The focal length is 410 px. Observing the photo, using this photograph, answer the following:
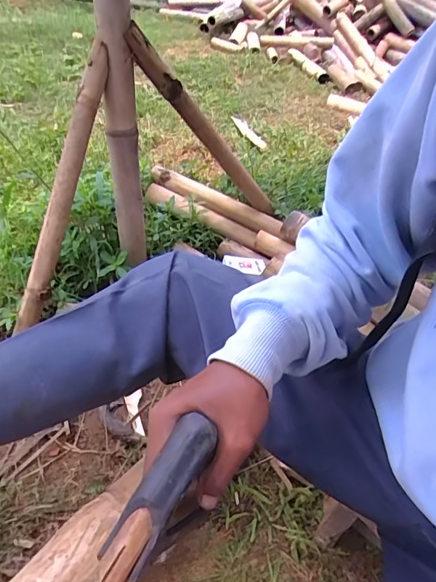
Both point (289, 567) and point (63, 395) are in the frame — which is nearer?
point (63, 395)

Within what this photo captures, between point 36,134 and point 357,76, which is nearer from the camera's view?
point 36,134

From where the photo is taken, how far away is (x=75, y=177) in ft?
2.36

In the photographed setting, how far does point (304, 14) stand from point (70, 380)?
2.43 metres

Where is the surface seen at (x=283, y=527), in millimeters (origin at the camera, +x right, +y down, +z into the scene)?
(100, 358, 623)

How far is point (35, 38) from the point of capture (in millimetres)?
1831

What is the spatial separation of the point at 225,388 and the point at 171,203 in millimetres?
689

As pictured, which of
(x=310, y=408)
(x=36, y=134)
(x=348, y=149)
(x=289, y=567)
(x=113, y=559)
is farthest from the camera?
(x=36, y=134)

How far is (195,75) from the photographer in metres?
1.78

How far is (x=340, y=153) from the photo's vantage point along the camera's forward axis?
1.199ft

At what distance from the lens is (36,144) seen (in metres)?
1.19

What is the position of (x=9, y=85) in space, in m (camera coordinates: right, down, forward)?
(-0.746, -0.733, 1.470)

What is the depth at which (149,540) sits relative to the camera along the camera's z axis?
27.0 centimetres

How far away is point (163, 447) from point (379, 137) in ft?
0.97

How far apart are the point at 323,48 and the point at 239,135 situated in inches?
38.84

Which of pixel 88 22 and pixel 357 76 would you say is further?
pixel 88 22

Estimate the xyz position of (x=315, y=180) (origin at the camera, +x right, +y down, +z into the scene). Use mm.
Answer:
(294, -336, 1248)

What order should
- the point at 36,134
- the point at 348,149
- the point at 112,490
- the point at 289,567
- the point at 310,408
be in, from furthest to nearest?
the point at 36,134 > the point at 289,567 > the point at 112,490 > the point at 310,408 > the point at 348,149

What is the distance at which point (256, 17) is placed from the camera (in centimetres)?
228.0

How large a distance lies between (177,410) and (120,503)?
0.923 ft

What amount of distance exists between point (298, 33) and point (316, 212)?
1471 mm

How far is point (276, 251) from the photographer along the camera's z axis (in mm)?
949

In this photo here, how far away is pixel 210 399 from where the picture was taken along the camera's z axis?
0.30 meters
